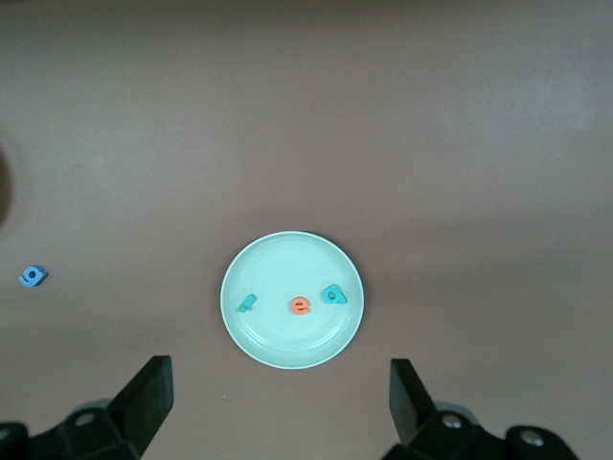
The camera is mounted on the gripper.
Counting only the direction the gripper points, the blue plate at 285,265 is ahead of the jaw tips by 36.1 centimetres.
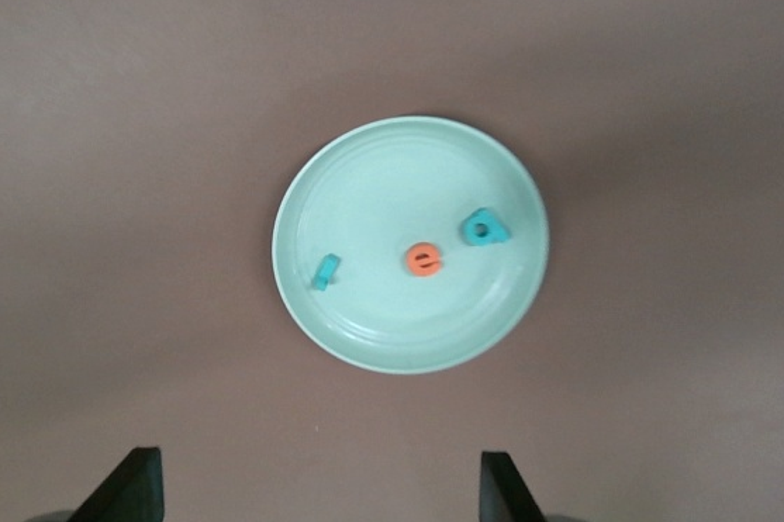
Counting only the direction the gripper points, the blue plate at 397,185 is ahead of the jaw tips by 24.2 centimetres.
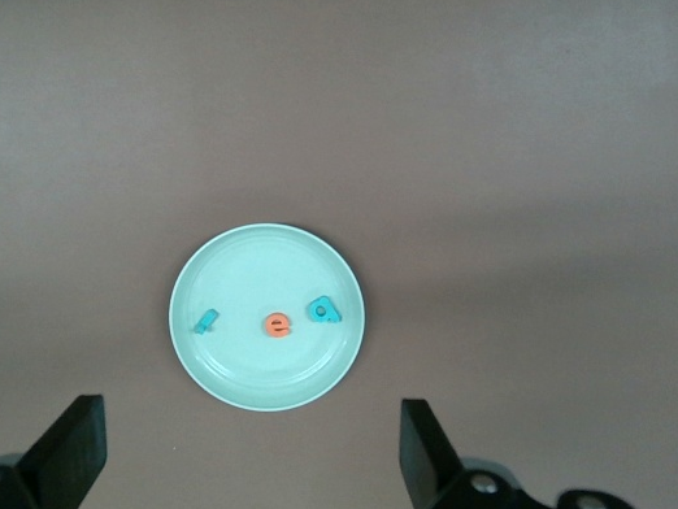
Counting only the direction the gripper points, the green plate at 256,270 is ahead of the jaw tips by 35.9 centimetres.
